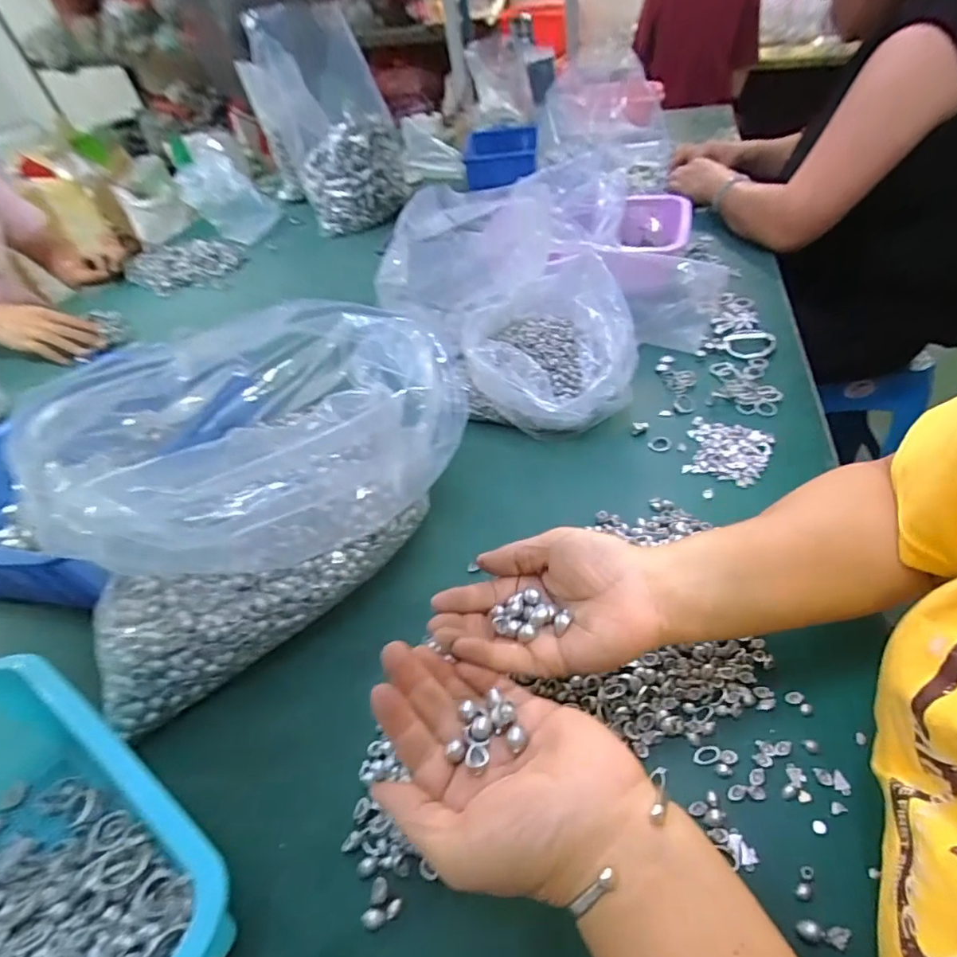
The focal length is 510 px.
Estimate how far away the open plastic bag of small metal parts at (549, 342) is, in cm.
57.6
